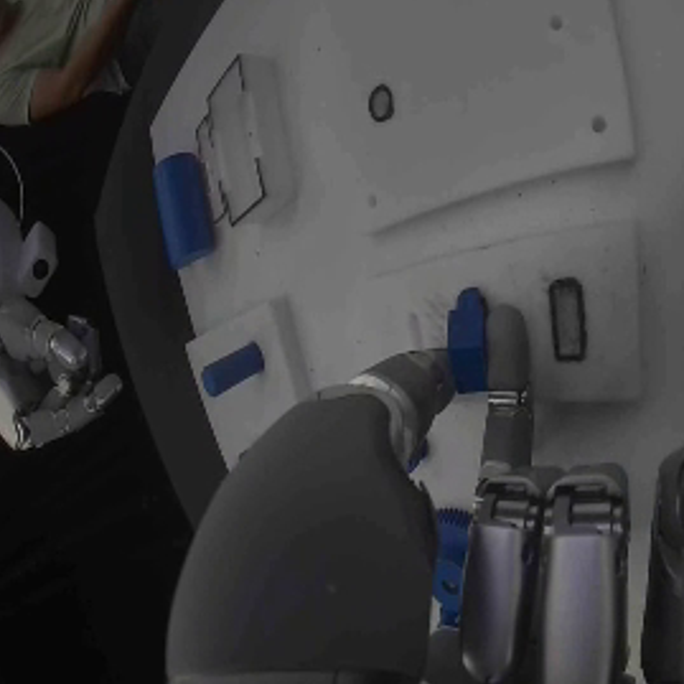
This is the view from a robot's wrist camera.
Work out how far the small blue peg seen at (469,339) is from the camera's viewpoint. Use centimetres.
Around 11.4 centimetres
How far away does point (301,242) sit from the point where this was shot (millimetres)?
Around 193 millimetres
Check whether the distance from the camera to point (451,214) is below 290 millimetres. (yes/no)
Yes
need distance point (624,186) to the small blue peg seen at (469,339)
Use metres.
Around 0.069 metres
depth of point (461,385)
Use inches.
Around 4.8 inches
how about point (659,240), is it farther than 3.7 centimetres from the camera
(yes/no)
Yes
